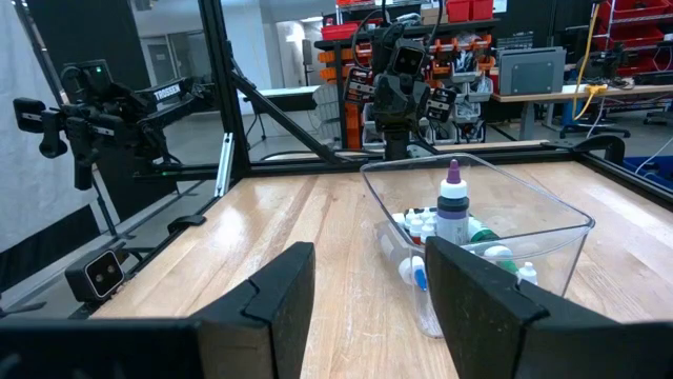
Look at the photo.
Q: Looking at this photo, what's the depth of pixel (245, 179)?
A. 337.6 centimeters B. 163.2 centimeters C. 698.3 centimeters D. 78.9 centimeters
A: D
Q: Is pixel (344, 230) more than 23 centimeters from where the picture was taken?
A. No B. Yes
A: B
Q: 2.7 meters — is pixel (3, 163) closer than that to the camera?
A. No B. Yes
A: B
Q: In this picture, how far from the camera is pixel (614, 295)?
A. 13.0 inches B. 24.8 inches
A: A
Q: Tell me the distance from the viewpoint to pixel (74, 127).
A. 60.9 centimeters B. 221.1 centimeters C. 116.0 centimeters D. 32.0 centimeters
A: A
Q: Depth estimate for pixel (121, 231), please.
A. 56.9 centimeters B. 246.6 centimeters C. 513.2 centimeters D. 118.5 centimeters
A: B
